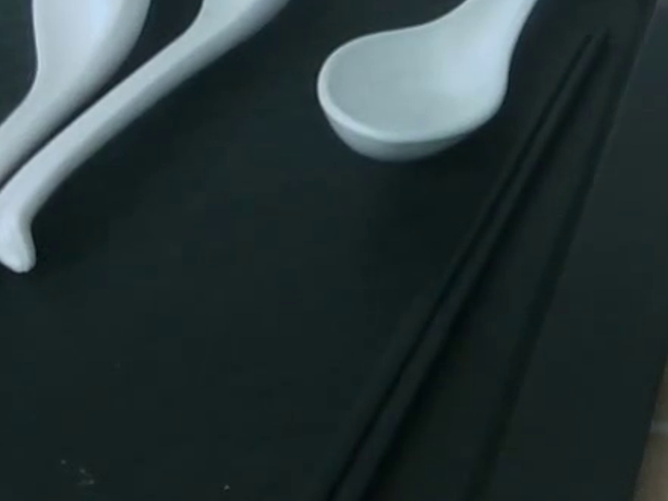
Question: Which is farther away in this picture, pixel [141, 232] or pixel [267, 441]?
Answer: pixel [141, 232]

Question: What's the z-distance of the black tray seen at [647, 217] from the camera (inches)?
Answer: approximately 11.1 inches

Question: Based on this photo, what's the distance between pixel [649, 112] and the black tray seen at [647, 217] (inches)?
Answer: approximately 1.3 inches

Question: Depth reading at pixel [153, 217] (inches)?
Answer: approximately 14.1 inches

Question: Okay, pixel [235, 118] versus pixel [627, 171]: which one's closer to the camera?
Answer: pixel [627, 171]

Question: Give me the range from the camera to pixel [626, 224]. Answer in inches.
Answer: approximately 11.1 inches

Question: Camera-to-pixel [649, 112] range (inches)?
Answer: approximately 12.0 inches

